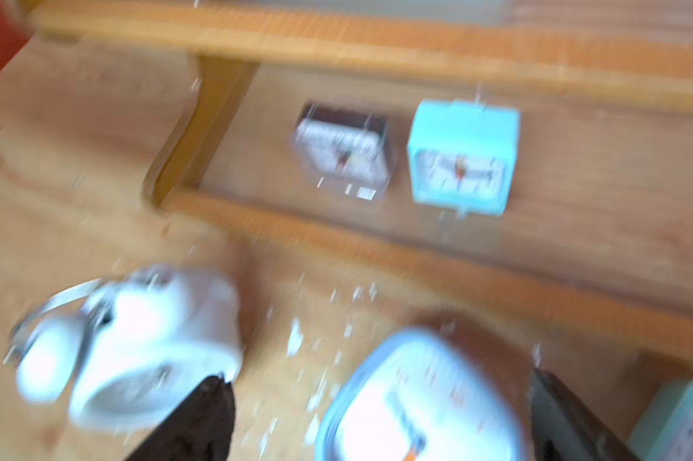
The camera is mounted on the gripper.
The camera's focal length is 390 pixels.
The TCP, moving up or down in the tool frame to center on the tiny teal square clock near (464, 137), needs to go 0.9 centimetres up.
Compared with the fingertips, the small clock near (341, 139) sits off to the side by 2.5 centimetres to the left.
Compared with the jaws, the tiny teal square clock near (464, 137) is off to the right.
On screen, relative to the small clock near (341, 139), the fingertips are lower.
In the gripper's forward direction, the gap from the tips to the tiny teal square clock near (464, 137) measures 14.2 centimetres.
